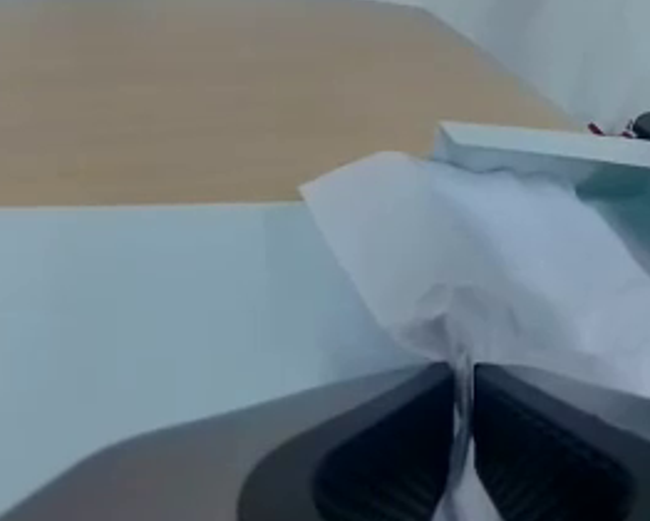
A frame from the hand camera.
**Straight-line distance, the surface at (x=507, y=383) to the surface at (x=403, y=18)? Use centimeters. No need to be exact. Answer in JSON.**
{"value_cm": 66}

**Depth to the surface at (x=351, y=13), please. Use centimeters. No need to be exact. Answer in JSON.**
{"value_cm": 54}

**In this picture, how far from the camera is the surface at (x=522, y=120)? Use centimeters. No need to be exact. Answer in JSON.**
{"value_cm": 35}

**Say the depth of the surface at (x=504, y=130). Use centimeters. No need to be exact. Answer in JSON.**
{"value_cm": 20}

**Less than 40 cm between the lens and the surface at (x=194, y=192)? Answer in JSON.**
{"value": true}

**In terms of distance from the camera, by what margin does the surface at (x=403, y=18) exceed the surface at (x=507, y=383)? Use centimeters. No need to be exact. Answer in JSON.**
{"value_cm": 47}

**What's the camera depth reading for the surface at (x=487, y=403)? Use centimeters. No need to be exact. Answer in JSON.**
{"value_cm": 9}

